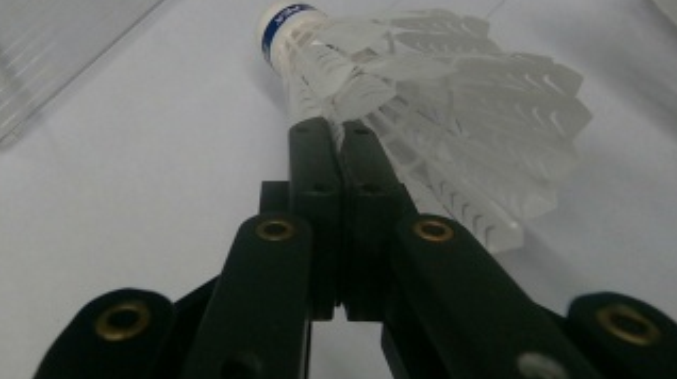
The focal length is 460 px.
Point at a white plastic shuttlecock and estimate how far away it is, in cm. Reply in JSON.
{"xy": [471, 109], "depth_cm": 11.0}
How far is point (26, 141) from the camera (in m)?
0.202
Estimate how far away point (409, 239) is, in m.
0.070
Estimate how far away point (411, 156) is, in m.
0.116
